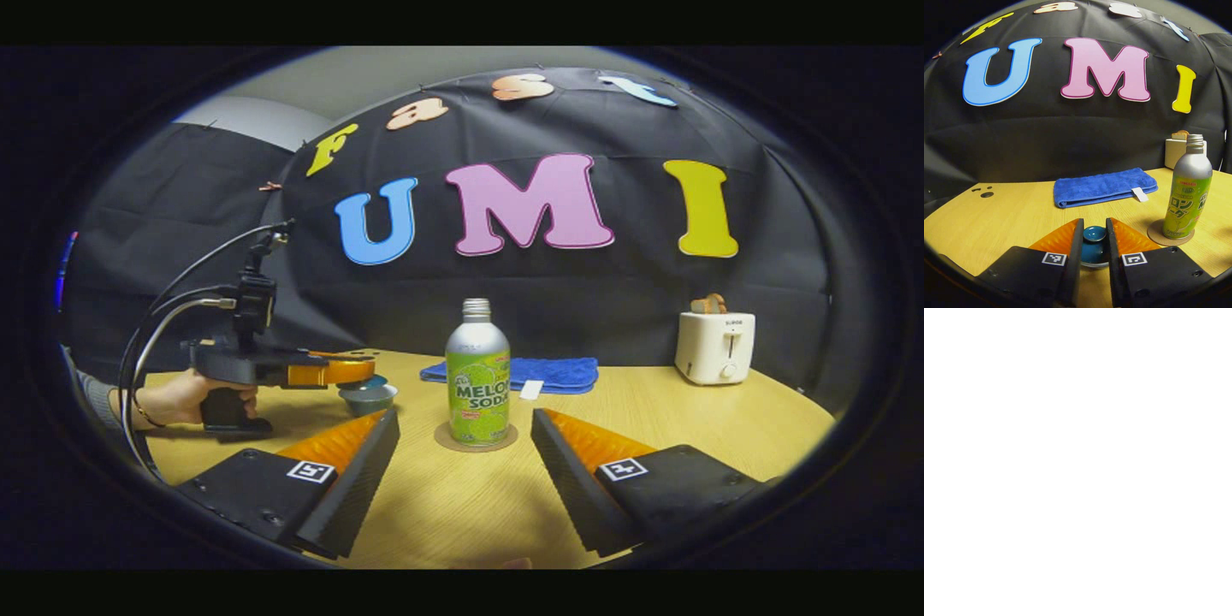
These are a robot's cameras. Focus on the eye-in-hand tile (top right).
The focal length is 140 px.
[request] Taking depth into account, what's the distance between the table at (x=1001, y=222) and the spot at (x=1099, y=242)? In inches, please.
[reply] 10.3 in
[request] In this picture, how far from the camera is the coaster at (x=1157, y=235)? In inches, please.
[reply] 6.8 in
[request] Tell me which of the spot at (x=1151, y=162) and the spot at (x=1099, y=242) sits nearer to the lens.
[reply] The spot at (x=1099, y=242)
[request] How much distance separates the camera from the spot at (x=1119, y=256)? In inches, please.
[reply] 2.3 in
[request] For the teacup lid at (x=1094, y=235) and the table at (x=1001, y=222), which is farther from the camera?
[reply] The table
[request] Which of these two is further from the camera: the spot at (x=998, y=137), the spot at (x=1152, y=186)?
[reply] The spot at (x=998, y=137)
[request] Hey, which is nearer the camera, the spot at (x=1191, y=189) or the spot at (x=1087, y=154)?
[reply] The spot at (x=1191, y=189)
